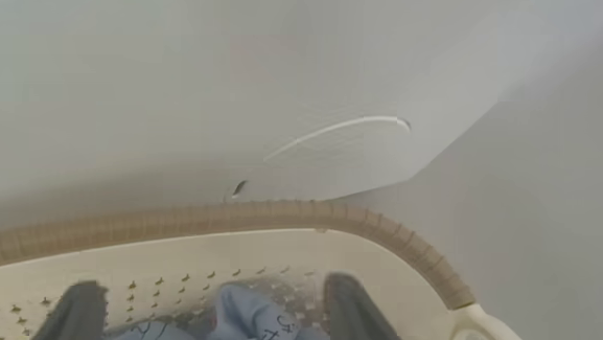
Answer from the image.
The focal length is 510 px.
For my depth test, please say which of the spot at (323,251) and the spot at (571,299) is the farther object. The spot at (571,299)
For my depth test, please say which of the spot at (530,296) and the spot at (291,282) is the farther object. The spot at (530,296)
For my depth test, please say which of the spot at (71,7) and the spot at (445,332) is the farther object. The spot at (445,332)
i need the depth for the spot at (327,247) 227 mm
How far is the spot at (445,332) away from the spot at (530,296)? 270 mm
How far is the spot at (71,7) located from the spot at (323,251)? 143 mm
